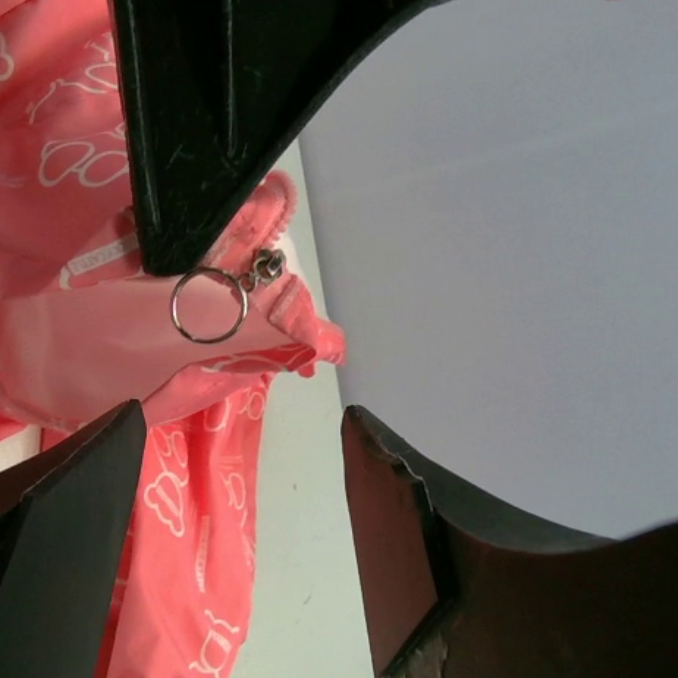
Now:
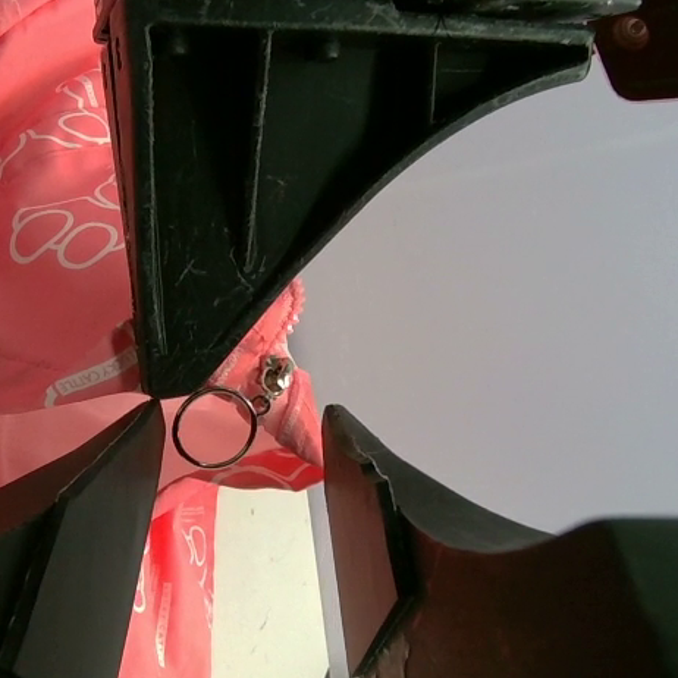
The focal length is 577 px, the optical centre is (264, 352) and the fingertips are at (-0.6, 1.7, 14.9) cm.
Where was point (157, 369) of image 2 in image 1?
[154, 246]
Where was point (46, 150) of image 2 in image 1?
[73, 94]
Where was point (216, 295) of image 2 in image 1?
[203, 179]
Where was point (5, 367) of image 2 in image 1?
[30, 267]
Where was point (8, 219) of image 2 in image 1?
[37, 151]
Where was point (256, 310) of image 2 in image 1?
[240, 193]
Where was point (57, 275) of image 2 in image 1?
[78, 191]
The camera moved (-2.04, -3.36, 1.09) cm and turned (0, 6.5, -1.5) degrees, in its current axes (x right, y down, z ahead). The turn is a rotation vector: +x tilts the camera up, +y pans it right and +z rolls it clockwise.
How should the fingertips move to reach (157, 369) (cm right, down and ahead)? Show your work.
Same point in image 1: (154, 246)
Lens distortion: small
Corrected for the turn = (154, 246) rotated by (0, -6.5, 1.5) degrees = (87, 239)
Shift in y = 239 - 369 = -130 px
Pixels from centre = 239 - 352 = -113 px
Depth = (focal length * move down - pixels from centre * move ahead) / shift = (577 * (-3.36) - (-113) * 1.09) / (-130) = (-1938.72 - (-123.17)) / (-130) = -1815.55 / (-130) = 14.0 cm
Right of the camera = (x - centre x) * depth / focal length = (157 - 264) * 14.0 / 577 = -2.6 cm
Down from the camera = (y - centre y) * depth / focal length = (369 - 352) * 14.0 / 577 = 0.4 cm
From the fingertips = (right, down, depth) - fingertips = (-2.6, 0.4, 14.0) - (-0.6, 1.7, 14.9) = (-2.0, -1.3, -0.9) cm
Between the fingers? maybe
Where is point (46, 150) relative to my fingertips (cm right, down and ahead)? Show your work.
Same point in image 1: (73, 94)
Lens distortion: small
Corrected for the turn = (73, 94) rotated by (0, -6.5, 1.5) degrees = (5, 76)
Shift in y = 76 - 150 = -74 px
Pixels from centre = 76 - 352 = -276 px
Depth = (focal length * move down - pixels from centre * move ahead) / shift = (577 * (-3.36) - (-276) * 1.09) / (-74) = (-1938.72 - (-300.84)) / (-74) = -1637.88 / (-74) = 22.1 cm
Right of the camera ≈ -8.5 cm
Down from the camera ≈ -7.9 cm
From the fingertips = (right, down, depth) - fingertips = (-8.5, -7.9, 22.1) - (-0.6, 1.7, 14.9) = (-7.9, -9.6, 7.2) cm
Between the fingers? no
